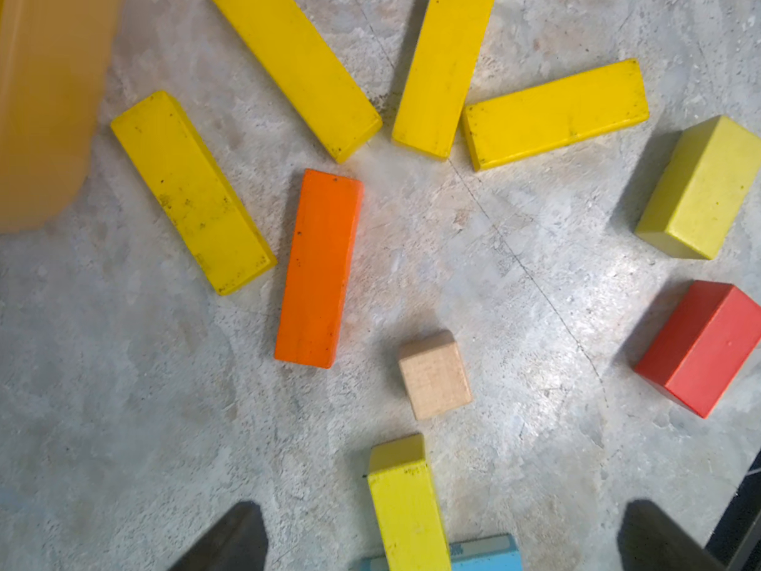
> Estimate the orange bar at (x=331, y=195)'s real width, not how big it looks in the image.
29 mm
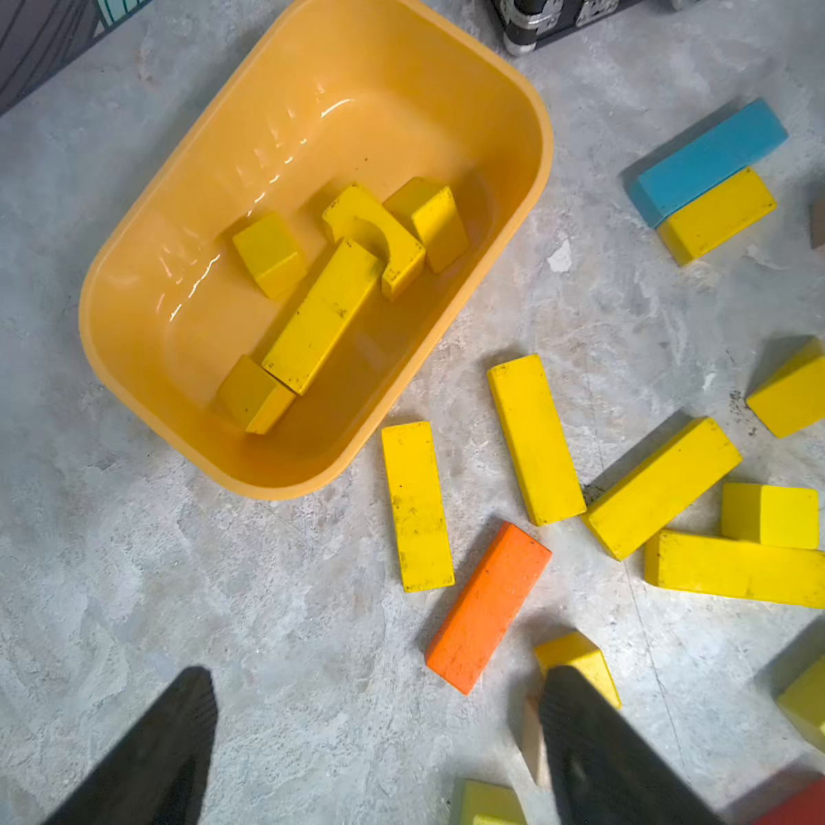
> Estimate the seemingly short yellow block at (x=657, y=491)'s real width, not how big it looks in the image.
33 mm
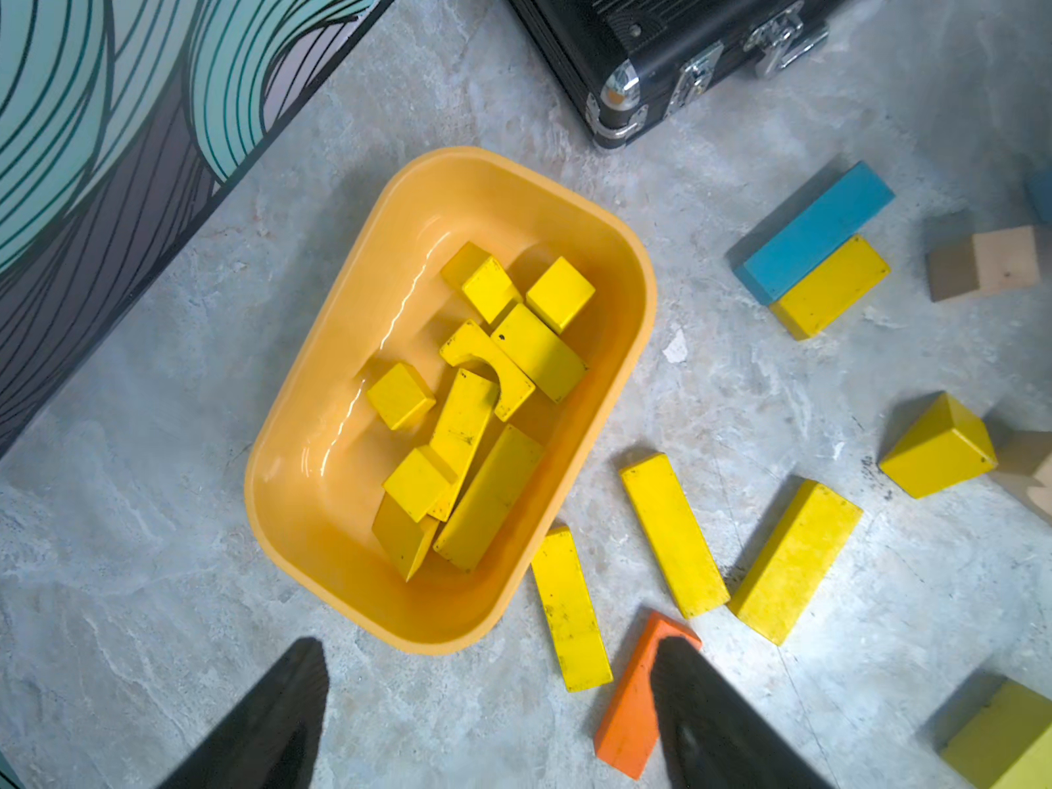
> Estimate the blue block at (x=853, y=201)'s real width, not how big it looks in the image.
28 mm
